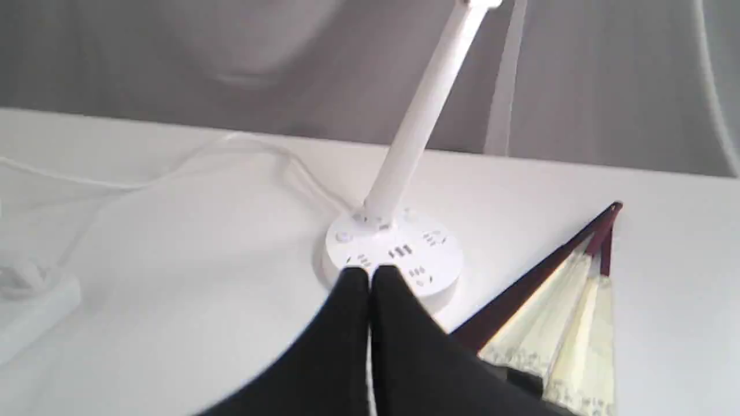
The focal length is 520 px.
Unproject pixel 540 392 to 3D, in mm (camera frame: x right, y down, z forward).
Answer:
(151, 184, 451)

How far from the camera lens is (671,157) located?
5.237 ft

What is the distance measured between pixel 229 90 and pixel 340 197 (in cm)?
103.3

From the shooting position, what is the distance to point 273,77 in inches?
60.69

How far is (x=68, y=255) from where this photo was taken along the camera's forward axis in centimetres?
52.6

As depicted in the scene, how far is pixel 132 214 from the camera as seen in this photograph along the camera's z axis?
58.6cm

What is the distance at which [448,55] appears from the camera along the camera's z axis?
398mm

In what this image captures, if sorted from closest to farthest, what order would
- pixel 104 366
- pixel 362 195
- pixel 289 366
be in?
pixel 289 366 → pixel 104 366 → pixel 362 195

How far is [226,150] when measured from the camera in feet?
2.349

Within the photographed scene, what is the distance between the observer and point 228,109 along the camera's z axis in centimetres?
161.0

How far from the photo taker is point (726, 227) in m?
0.703

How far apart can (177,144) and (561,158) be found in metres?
1.237

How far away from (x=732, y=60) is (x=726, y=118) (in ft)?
0.609

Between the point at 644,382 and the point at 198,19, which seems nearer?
the point at 644,382

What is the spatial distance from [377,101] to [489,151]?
0.379m

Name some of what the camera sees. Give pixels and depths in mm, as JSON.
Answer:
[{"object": "white block", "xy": [34, 311], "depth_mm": 432}]

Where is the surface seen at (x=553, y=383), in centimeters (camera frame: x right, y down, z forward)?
(16.6, 18.1, 46.1)

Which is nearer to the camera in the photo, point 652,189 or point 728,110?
point 652,189
